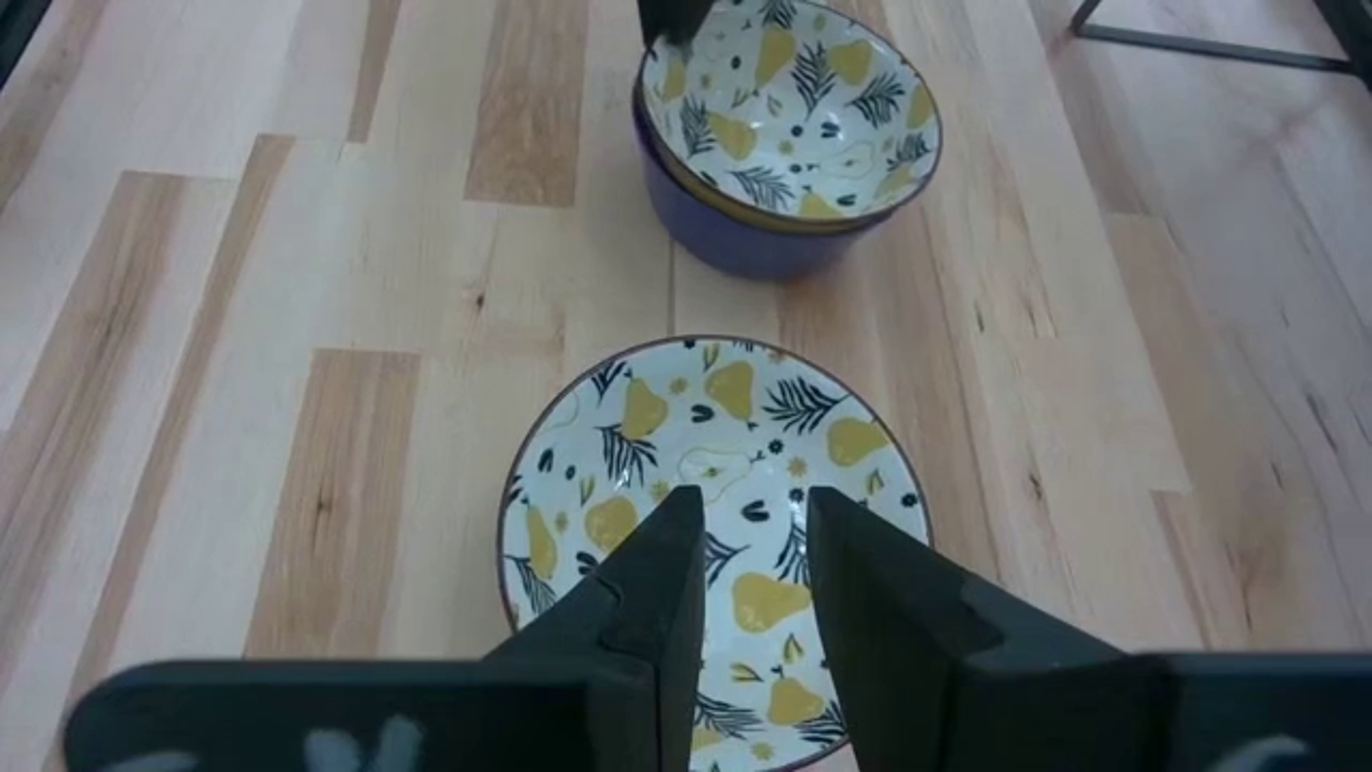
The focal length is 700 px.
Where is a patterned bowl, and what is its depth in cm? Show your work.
Location: (794, 110)
Edge pixels: (648, 111), (937, 111)
Apparent size = 937 - 648 = 289 px
Physical size ≈ 11.5 cm
Distance = focal length × physical size / apparent size = 700 × 11.5 / 289 = 27.9 cm
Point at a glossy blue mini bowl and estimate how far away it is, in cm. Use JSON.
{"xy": [755, 254], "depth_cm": 27.8}
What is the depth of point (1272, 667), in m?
0.04
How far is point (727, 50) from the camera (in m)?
0.29
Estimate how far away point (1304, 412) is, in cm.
31.9
